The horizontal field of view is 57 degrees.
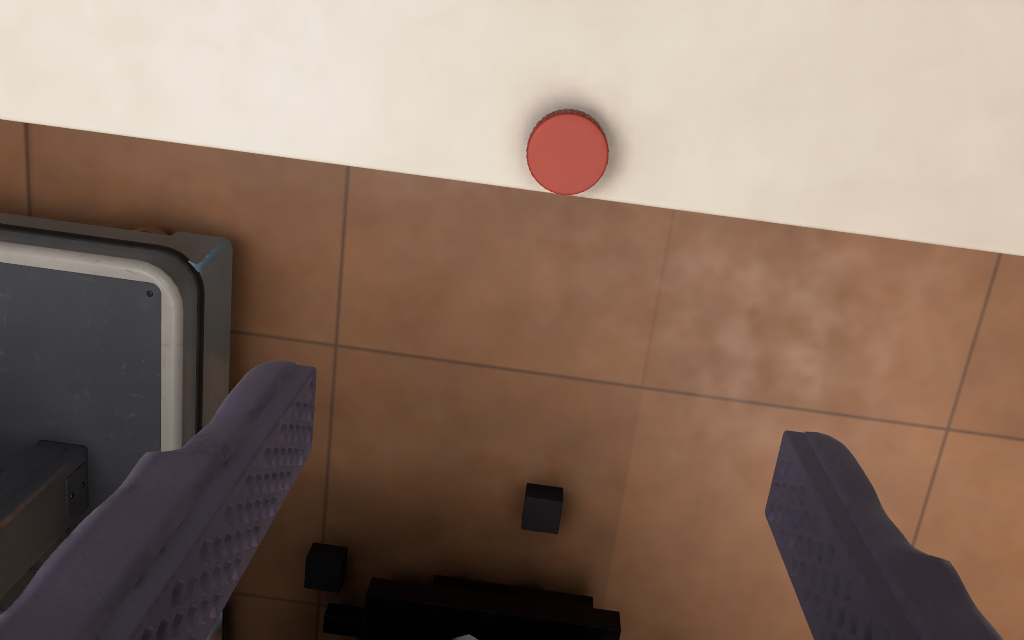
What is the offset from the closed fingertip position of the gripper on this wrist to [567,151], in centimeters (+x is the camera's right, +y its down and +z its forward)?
(1.7, -9.0, 22.2)

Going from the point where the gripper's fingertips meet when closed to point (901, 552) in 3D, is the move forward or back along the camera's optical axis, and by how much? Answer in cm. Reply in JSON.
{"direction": "back", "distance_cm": 4.1}

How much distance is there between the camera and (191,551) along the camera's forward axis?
0.359ft

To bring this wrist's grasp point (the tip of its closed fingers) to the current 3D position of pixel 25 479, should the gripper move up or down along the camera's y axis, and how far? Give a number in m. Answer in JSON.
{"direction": "down", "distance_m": 0.142}

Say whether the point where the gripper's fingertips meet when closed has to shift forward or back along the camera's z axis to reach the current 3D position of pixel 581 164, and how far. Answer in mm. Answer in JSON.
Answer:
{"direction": "forward", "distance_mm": 223}

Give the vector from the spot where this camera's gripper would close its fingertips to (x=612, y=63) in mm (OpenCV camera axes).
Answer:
(36, -127, 225)

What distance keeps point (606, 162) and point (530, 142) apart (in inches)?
1.27

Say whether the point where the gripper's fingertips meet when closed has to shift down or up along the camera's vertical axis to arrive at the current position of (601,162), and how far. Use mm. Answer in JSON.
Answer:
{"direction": "up", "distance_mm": 86}

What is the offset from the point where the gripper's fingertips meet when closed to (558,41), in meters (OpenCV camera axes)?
(0.014, -0.136, 0.223)

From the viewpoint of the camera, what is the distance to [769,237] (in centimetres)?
115.9

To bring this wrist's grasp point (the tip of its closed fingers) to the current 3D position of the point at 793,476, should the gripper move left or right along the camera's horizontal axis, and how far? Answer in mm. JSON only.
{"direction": "right", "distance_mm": 40}

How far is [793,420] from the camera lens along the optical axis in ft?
4.05

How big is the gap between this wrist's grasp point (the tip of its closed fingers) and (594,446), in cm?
111.0

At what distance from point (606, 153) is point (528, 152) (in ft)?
0.10

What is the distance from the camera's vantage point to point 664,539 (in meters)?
1.30

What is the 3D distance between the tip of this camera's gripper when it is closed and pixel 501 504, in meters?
1.15

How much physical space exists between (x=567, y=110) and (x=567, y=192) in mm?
34

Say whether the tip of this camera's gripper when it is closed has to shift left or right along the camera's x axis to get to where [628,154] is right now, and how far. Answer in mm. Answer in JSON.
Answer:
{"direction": "right", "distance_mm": 44}

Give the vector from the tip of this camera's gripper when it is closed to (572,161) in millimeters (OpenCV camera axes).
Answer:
(19, -86, 223)

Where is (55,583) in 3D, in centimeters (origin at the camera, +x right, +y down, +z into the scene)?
(-4.8, 2.8, 10.0)
